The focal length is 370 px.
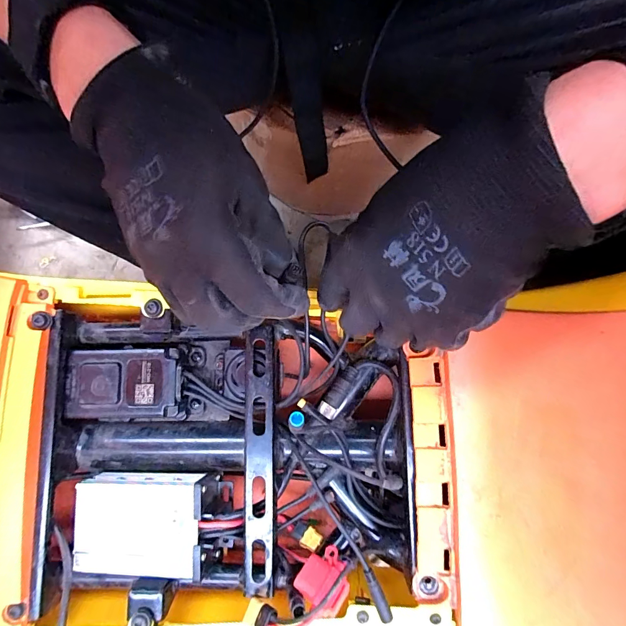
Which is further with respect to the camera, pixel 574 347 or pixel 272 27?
pixel 272 27

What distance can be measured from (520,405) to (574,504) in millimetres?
55

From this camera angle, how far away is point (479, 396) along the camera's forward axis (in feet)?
0.803

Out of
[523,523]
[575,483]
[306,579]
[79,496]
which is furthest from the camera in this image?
[79,496]

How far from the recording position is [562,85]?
0.140m

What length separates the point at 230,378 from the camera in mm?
297

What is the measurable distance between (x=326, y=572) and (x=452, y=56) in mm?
390

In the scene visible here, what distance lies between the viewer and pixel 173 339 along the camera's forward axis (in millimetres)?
310

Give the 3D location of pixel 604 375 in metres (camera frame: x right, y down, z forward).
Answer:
(0.146, 0.032, 0.189)

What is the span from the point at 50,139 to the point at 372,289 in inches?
11.17

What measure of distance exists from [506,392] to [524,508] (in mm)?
66

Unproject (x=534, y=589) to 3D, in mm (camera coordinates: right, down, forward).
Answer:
(126, 157, 208)

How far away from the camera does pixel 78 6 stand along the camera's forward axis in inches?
6.44

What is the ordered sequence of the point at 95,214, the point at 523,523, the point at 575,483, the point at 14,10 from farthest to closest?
the point at 95,214 → the point at 523,523 → the point at 575,483 → the point at 14,10

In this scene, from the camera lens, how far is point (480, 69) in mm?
283

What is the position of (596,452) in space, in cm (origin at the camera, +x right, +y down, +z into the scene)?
(13.8, 6.8, 18.3)

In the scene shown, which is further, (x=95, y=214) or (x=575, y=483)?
(x=95, y=214)

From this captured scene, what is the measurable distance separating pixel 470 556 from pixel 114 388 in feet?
0.935

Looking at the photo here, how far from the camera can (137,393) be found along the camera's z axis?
0.291 m

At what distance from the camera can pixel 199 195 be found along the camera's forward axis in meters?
0.168

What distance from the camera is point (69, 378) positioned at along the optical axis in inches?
11.54

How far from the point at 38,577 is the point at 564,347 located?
0.395 metres
